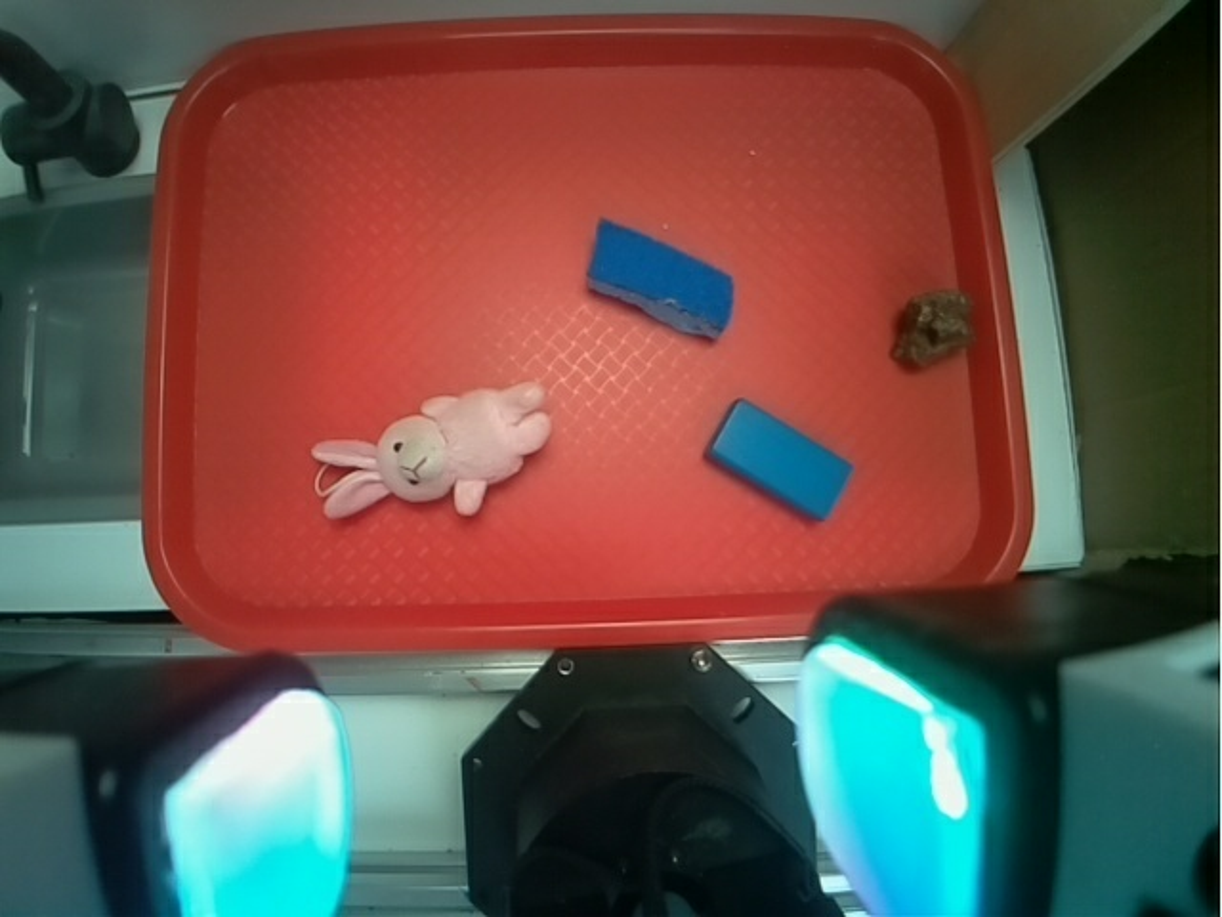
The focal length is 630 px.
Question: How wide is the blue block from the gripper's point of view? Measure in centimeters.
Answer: 3.2

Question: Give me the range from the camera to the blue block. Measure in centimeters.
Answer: 29.1

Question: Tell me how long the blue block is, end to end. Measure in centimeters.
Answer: 6.6

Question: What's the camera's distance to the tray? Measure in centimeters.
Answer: 31.5

